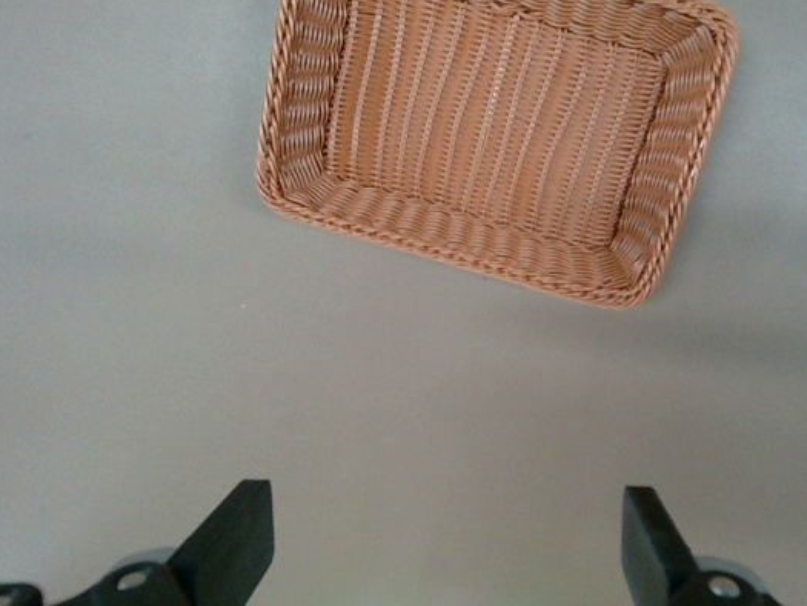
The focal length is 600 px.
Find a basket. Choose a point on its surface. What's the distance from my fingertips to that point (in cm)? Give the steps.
Where the fingertips would meet: pixel (448, 518), depth ~ 16.4 cm
Basket: pixel (489, 105), depth ~ 52.0 cm
Forward = object depth - fingertip depth = 52.0 - 16.4 = 35.6 cm
Right of the fingertips ~ 1.3 cm
Down from the fingertips ~ -22.6 cm
Total distance = sqrt(forward**2 + right**2 + down**2) = sqrt(35.6**2 + 1.3**2 + (-22.6)**2) = 42.2 cm
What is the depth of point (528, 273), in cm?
50.3
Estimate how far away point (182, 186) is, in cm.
55.6
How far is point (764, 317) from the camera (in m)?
0.563
